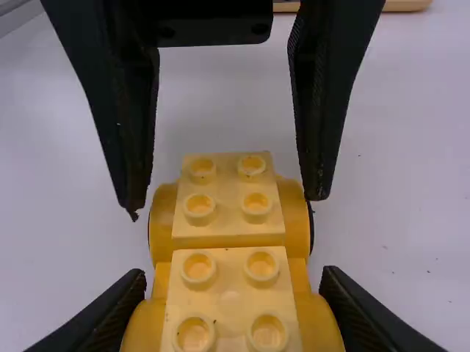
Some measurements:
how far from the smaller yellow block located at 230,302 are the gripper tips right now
It measures 0.027 m.
